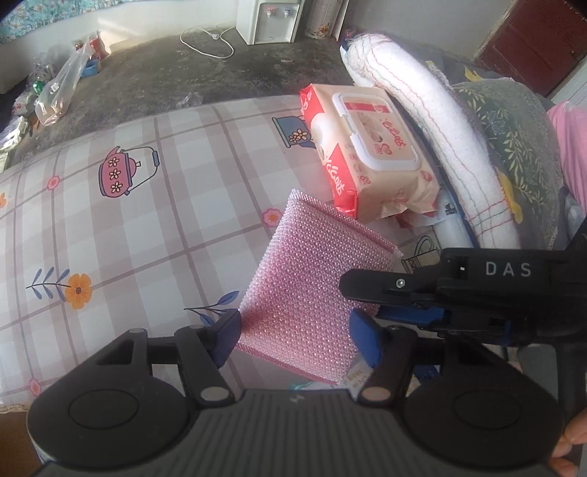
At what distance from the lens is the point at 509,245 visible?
230mm

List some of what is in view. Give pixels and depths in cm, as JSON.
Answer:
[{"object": "rolled white towel", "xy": [455, 135], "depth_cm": 24.5}, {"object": "grey leaf-print cushion", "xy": [513, 138], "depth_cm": 25.9}, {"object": "pink knitted scouring sponge", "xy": [303, 279], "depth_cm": 15.7}, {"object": "checked tablecloth", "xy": [146, 226], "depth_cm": 23.6}]

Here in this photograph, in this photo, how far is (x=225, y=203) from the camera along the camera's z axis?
260 millimetres

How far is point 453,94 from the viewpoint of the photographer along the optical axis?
0.248 metres

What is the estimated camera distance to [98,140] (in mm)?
257

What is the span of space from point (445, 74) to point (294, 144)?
28.6 centimetres

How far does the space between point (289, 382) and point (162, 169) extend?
0.245 m

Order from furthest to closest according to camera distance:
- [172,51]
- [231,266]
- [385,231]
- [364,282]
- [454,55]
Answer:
[454,55], [172,51], [385,231], [231,266], [364,282]

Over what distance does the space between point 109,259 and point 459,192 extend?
370 mm

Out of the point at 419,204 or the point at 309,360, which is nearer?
the point at 309,360

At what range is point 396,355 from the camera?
77mm

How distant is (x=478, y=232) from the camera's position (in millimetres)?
255

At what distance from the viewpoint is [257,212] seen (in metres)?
0.263

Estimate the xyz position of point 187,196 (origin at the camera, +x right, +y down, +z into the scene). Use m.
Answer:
(-0.108, -0.055, 0.254)

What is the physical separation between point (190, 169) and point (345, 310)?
0.704ft

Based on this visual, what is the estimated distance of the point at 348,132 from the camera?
25.1 centimetres

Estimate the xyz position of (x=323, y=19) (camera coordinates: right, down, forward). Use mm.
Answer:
(150, -1261, 1090)

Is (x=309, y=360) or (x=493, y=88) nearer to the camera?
(x=309, y=360)
